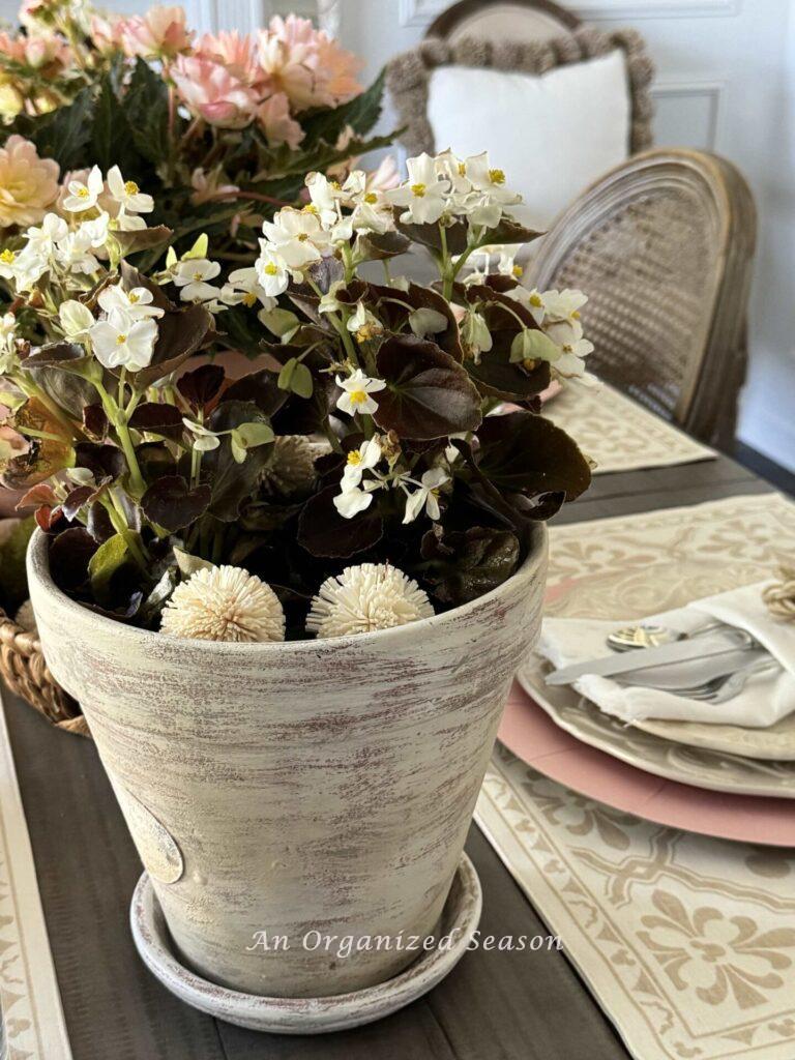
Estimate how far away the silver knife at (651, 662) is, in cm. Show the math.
Edges: (546, 678), (749, 639)
Real size across the view ≈ 12.2 cm
Size in pixels = sqrt((749 - 546)^2 + (678 - 639)^2) = 207 px
Focal length ≈ 1110 px
Depth = focal length * real size / size in pixels = 1110 * 12.2 / 207 = 65.4 cm
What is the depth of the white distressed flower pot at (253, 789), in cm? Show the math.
Edges: (25, 573), (546, 573)
Real size across the view ≈ 18.3 cm
Size in pixels = 546 - 25 = 521 px
Depth = focal length * real size / size in pixels = 1110 * 18.3 / 521 = 39.0 cm
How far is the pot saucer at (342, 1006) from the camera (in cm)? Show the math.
Edges: (132, 938), (481, 916)
Real size across the view ≈ 14.4 cm
Size in pixels = sqrt((481 - 132)^2 + (938 - 916)^2) = 350 px
Depth = focal length * real size / size in pixels = 1110 * 14.4 / 350 = 45.7 cm
